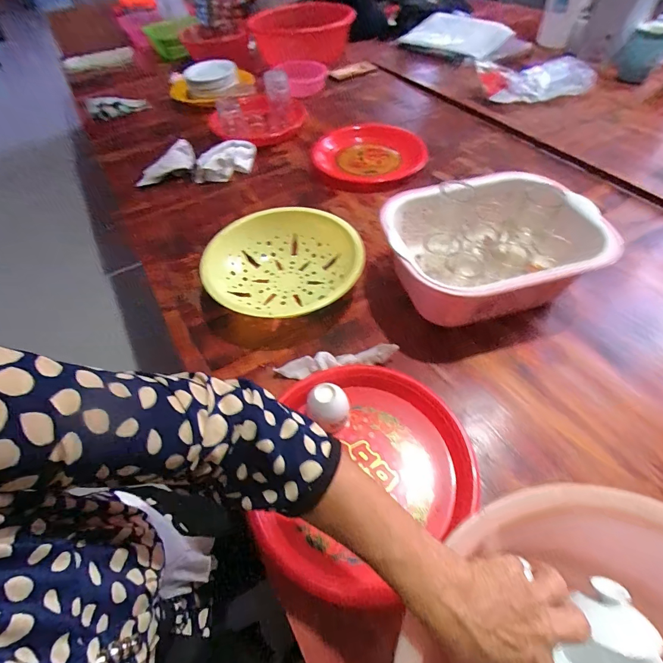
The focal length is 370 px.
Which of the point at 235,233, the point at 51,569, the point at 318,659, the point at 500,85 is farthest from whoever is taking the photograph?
the point at 500,85

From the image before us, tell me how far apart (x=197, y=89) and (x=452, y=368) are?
3.616 ft

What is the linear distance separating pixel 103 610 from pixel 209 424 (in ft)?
0.438

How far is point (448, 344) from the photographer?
58.8 centimetres

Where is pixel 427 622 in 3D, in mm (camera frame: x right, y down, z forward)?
(62, 190, 238)

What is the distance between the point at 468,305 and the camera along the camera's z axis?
0.482 meters

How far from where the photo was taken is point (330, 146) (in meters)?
0.883

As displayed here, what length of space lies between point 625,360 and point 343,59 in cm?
145.0

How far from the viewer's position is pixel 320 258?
0.669 metres

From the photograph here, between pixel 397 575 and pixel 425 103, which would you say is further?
pixel 425 103

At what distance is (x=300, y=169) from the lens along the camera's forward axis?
2.855 ft

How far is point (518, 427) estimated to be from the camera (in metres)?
0.468

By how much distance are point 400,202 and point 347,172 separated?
312mm

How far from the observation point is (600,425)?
46.5cm

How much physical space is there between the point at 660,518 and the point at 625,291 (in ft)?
1.307

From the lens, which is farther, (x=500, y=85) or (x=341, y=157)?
(x=500, y=85)

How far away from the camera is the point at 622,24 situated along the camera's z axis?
3.480 ft

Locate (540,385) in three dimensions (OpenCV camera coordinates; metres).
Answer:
(0.286, 0.074, 0.500)

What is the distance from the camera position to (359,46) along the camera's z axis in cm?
137.8

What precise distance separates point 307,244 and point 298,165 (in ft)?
1.030

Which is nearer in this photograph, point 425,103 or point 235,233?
point 235,233

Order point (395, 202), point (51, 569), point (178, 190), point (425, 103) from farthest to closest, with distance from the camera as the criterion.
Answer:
point (425, 103)
point (178, 190)
point (395, 202)
point (51, 569)

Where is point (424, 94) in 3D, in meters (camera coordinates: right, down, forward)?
(0.301, -0.769, 1.187)
